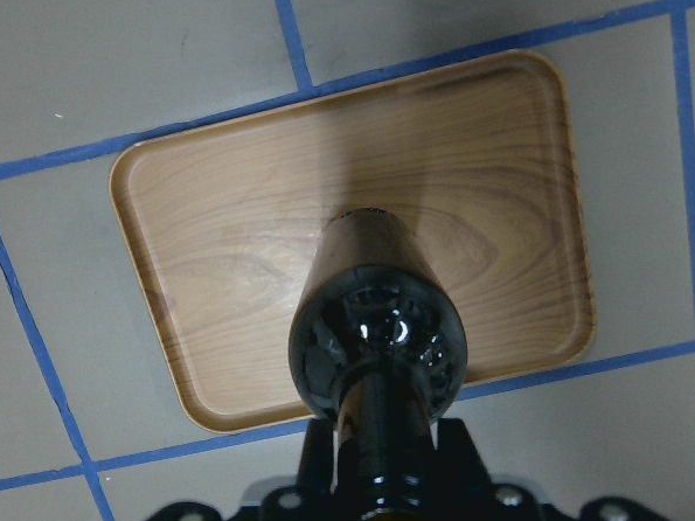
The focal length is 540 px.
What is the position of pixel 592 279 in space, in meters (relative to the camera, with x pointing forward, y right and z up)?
(0.387, 0.175, -0.014)

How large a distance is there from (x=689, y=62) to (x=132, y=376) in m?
0.446

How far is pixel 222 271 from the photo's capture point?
0.386 m

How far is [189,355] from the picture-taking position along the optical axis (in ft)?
1.325

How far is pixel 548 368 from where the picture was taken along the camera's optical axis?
0.393 meters

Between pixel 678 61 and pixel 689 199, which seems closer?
pixel 678 61

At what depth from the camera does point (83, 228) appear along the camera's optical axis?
1.247 feet

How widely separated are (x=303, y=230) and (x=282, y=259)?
2.6cm

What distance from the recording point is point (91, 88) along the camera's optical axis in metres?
0.356

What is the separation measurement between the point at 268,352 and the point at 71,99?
0.220 m

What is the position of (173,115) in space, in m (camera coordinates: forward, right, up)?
(0.360, -0.117, 0.098)

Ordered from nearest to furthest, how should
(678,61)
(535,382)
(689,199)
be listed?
(678,61) < (689,199) < (535,382)

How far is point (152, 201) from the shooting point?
374 mm

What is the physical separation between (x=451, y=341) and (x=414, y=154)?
0.189 meters

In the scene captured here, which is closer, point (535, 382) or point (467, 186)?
point (467, 186)

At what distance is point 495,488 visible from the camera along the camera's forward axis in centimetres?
11.8

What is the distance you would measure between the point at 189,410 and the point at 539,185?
30.3 cm

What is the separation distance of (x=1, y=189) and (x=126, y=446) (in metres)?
0.214

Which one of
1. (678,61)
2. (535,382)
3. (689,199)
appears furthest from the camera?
(535,382)

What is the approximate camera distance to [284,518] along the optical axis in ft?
0.355

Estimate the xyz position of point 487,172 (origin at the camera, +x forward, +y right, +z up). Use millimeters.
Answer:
(366, 95, 60)

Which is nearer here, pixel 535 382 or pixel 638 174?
pixel 638 174

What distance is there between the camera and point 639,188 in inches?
14.57
